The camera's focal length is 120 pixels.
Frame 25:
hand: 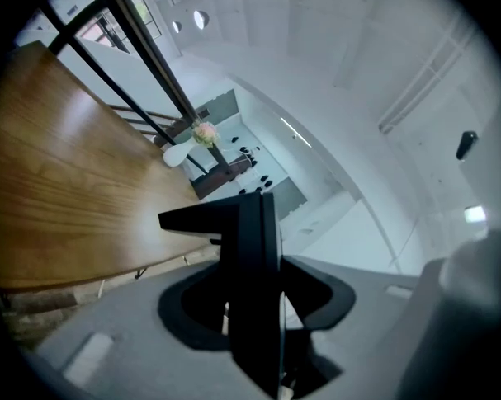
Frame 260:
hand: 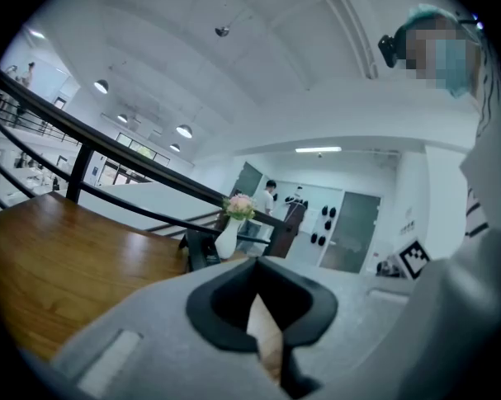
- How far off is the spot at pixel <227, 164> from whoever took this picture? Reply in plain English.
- The estimated depth of the spot at pixel <227, 164> from the camera is 13.1 ft.
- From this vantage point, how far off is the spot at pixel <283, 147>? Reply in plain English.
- The spot at pixel <283, 147> appears at a camera distance of 8.0 ft.
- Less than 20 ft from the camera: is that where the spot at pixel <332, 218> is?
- yes
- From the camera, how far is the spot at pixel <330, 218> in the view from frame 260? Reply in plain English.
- The scene depth at the spot at pixel <330, 218> in the view from frame 260 is 11.4 ft.
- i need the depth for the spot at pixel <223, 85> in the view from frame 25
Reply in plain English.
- Looking through the camera, the spot at pixel <223, 85> in the view from frame 25 is about 9.5 ft away.
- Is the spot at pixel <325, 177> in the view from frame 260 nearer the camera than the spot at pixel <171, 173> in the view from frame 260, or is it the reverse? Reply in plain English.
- Of the spot at pixel <325, 177> in the view from frame 260 and the spot at pixel <171, 173> in the view from frame 260, the lower depth value goes to the spot at pixel <171, 173> in the view from frame 260.
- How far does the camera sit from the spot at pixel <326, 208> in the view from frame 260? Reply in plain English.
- The camera is separated from the spot at pixel <326, 208> in the view from frame 260 by 11.9 ft.
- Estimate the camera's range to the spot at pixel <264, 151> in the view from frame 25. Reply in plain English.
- The range from the camera to the spot at pixel <264, 151> in the view from frame 25 is 14.7 ft.
